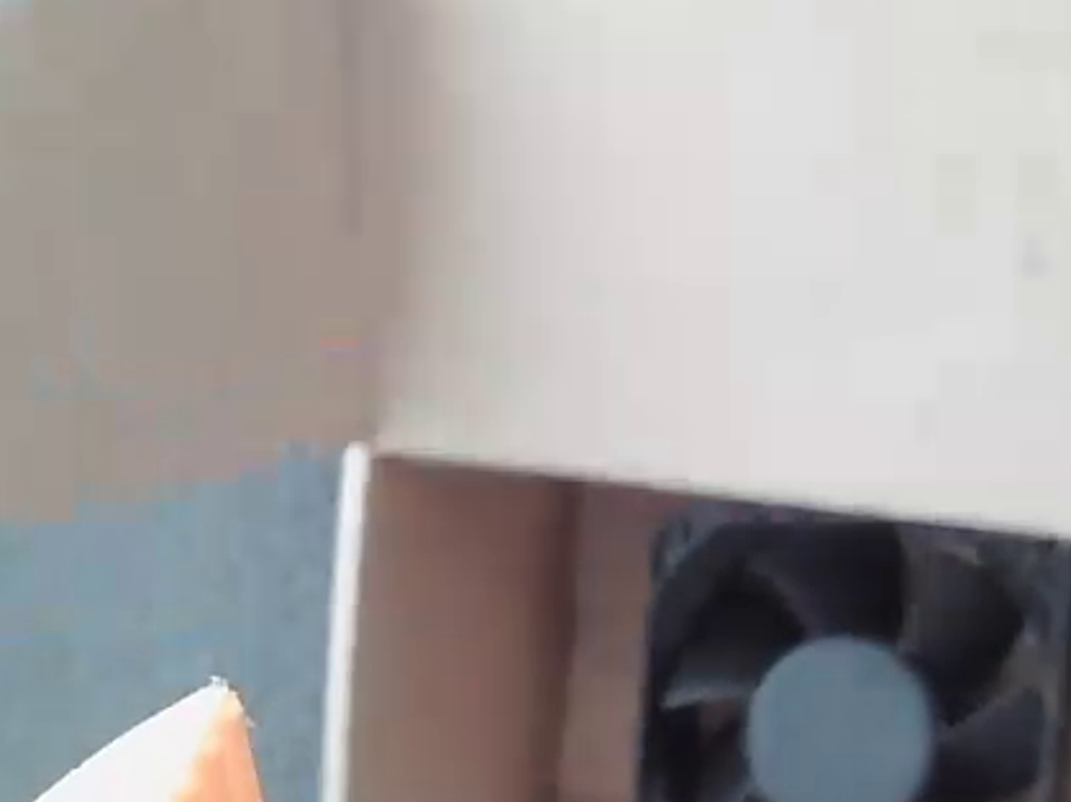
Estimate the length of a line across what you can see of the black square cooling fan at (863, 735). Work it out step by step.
True size ≈ 9.6 cm
Edge pixels: (643, 714), (1066, 755)
Size in the image = √((1066 − 643)² + (755 − 714)²) = 425 px
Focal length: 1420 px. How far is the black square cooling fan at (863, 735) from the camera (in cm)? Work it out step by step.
Distance from the camera = focal length × true size ÷ size in the image = 1420 × 9.6 ÷ 425 = 32.1 cm
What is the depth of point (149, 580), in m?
0.419
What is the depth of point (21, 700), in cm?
45.3
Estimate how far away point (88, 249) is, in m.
0.200
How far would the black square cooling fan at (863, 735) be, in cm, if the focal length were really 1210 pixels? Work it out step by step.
Distance from the camera = focal length × true size ÷ size in the image = 1210 × 9.6 ÷ 425 = 27.3 cm
